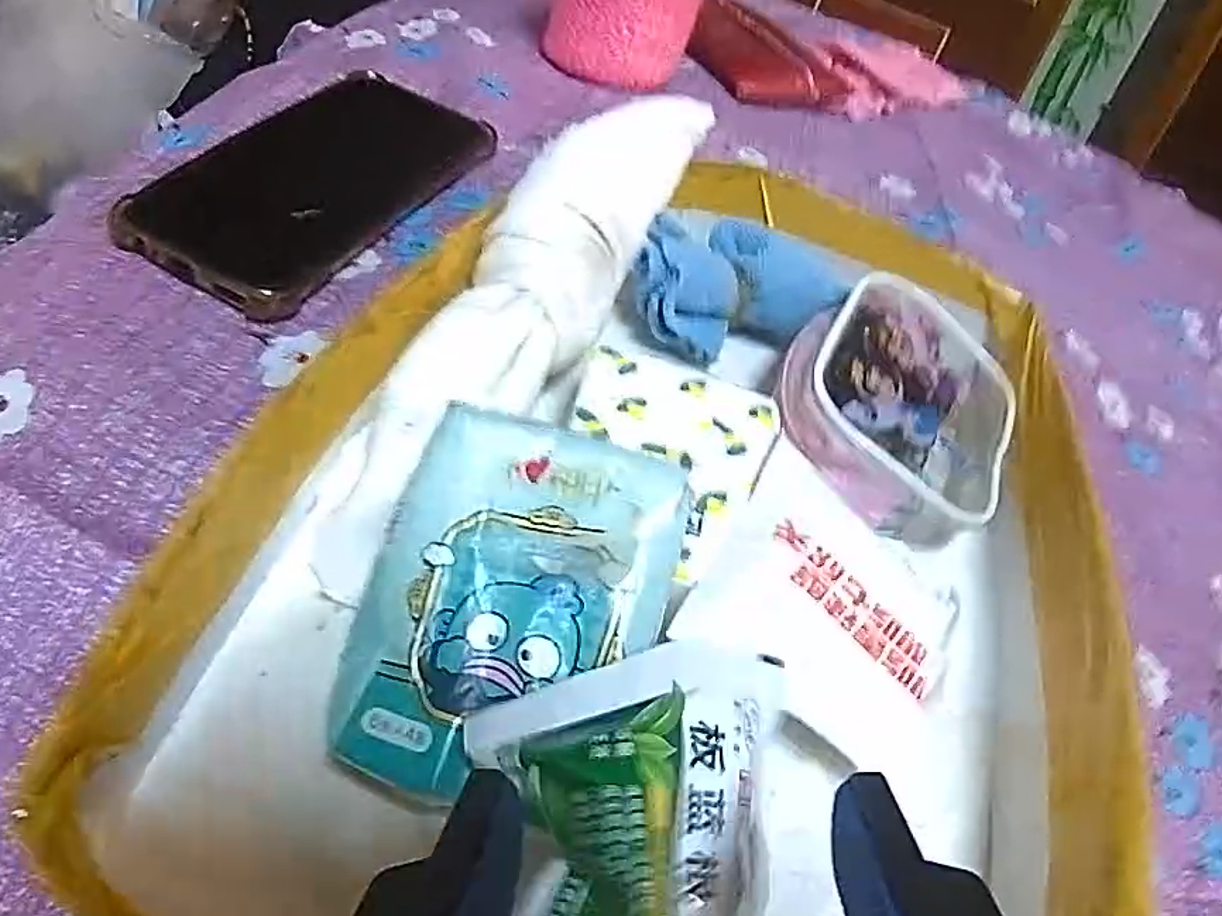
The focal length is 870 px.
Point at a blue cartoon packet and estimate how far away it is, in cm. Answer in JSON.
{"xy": [512, 614], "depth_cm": 15.7}
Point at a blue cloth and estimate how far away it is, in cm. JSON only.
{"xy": [723, 278], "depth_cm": 26.1}
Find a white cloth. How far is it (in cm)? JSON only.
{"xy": [570, 243], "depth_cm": 23.0}
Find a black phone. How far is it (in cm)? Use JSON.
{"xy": [302, 187], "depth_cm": 26.0}
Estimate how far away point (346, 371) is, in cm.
18.3
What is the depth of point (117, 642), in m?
0.124
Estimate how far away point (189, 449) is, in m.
0.193
